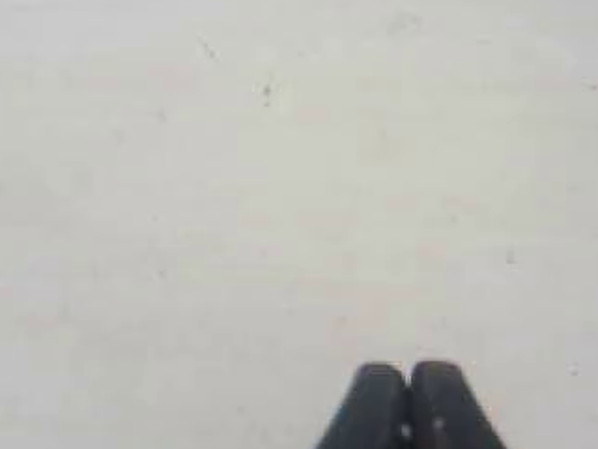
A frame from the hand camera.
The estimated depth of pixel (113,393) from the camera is 36 cm.
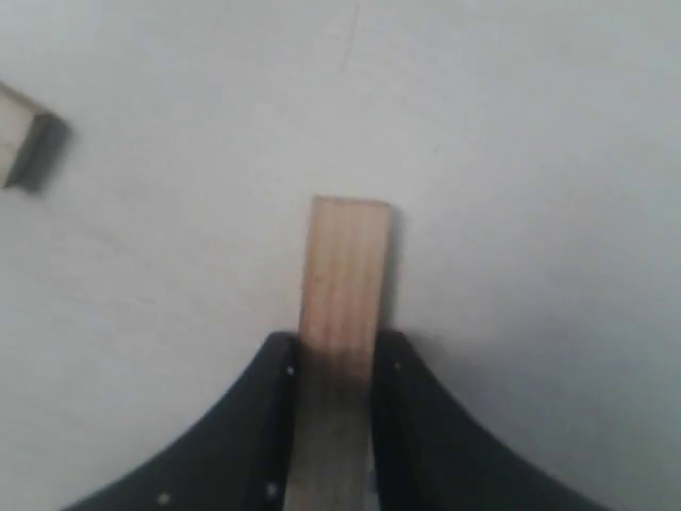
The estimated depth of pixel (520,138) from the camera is 12 cm.
